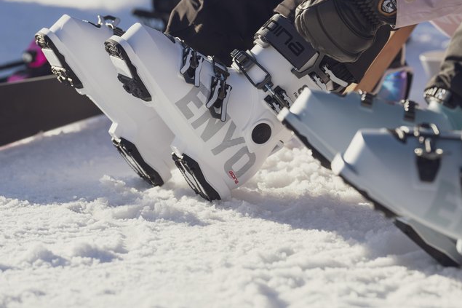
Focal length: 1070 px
[request] Give me the range from the camera to the metal buckle lever located at (219, 92). Answer in a sentence.
[reply] Seen from the camera, the metal buckle lever located at (219, 92) lies at a depth of 1.58 metres.
[request] Point (448, 87) or point (252, 108): which one is farther away from the camera? Answer in a sentence.
[reply] As for point (448, 87) and point (252, 108), the farther away is point (252, 108).
[request] Who is nearer to the camera, the boot sole located at (137, 162) or point (375, 157)? Answer in a sentence.
[reply] When the boot sole located at (137, 162) and point (375, 157) are compared by distance to the camera, the closer is point (375, 157).
